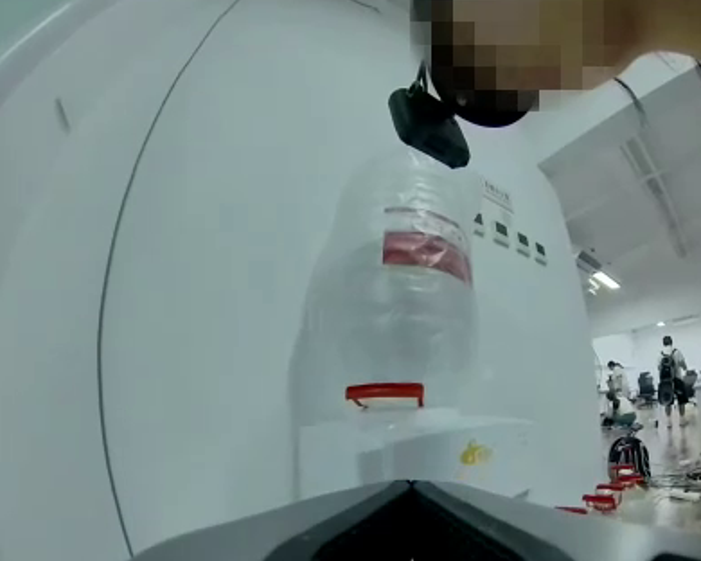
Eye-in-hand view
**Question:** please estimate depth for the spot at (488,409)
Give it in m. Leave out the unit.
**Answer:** 0.608

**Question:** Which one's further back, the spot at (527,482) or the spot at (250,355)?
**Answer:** spot at (250,355)

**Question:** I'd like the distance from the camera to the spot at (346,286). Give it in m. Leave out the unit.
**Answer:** 0.411

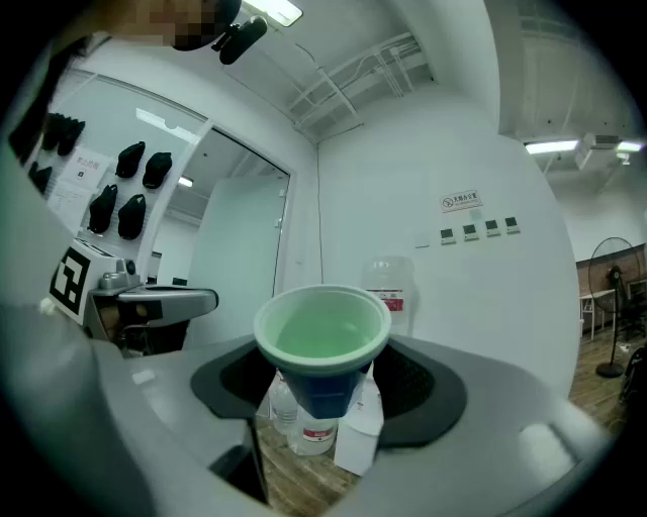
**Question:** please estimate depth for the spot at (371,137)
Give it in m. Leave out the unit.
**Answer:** 1.325

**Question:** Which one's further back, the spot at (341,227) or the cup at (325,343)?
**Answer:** spot at (341,227)

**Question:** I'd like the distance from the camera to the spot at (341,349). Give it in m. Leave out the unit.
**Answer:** 0.105

